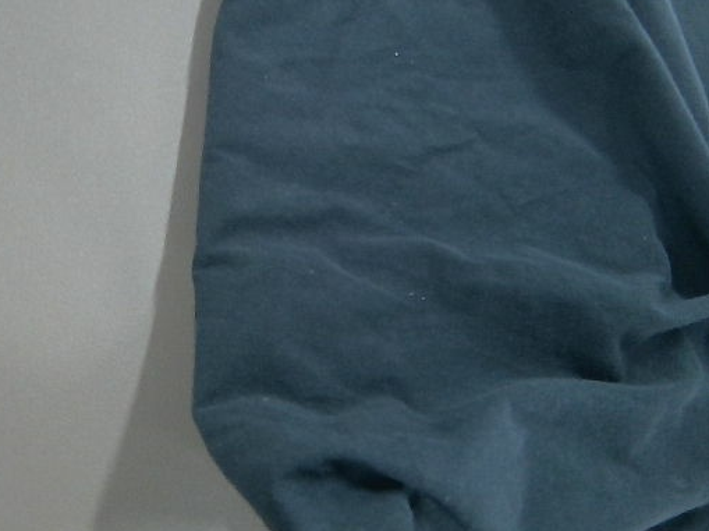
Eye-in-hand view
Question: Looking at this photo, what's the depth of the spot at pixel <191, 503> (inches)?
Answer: 7.4 inches

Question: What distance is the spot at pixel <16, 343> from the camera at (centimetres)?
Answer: 17.7 centimetres

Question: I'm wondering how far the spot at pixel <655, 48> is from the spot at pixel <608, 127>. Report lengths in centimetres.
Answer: 3.5 centimetres

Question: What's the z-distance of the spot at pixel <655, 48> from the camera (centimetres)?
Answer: 25.9 centimetres

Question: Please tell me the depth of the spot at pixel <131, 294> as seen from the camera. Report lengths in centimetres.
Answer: 19.1 centimetres

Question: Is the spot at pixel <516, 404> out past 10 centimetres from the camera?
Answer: Yep

